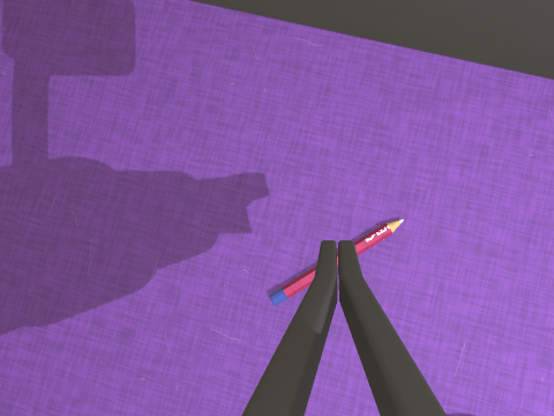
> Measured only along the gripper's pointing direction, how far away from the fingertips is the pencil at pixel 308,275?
Roughly 8.1 cm ahead of the tips.
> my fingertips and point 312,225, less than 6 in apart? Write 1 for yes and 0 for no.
1
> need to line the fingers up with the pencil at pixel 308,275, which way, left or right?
The answer is left.
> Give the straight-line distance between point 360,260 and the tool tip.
11.5 cm.
